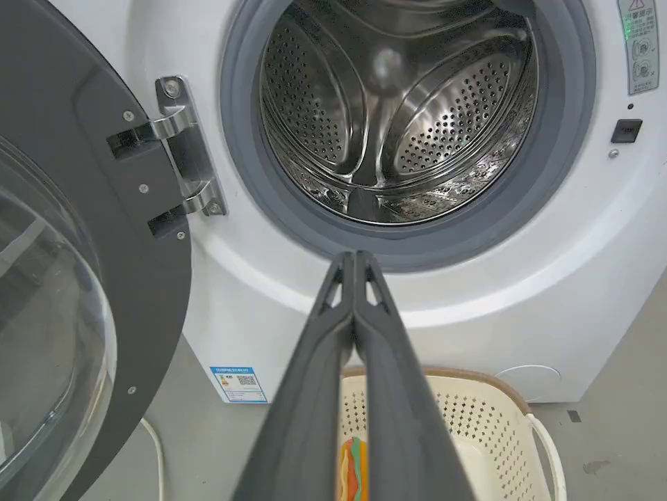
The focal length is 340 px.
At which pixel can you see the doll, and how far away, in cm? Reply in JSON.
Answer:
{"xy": [351, 470], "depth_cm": 45.0}

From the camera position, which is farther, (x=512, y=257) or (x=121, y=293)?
(x=512, y=257)

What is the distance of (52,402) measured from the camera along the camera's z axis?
302 millimetres

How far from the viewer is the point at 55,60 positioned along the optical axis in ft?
0.736

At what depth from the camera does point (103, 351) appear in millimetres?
245

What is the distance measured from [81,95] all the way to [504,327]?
1.598ft

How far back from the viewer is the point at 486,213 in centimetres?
38.3

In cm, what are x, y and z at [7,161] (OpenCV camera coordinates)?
(-21.1, -5.8, 22.6)

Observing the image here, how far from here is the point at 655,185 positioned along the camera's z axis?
0.291 m

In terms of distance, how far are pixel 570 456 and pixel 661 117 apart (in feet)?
1.666

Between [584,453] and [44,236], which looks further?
[584,453]

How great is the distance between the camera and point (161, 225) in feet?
1.073

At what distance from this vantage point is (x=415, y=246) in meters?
0.415

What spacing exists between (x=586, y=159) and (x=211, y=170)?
375 millimetres

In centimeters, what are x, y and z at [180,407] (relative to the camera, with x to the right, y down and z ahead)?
(-28.8, 29.6, 66.3)

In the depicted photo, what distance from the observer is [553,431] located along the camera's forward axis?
53.0 centimetres

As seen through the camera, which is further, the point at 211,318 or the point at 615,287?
the point at 211,318

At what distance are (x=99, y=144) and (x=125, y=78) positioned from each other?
0.247 feet

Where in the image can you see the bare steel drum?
(394, 112)
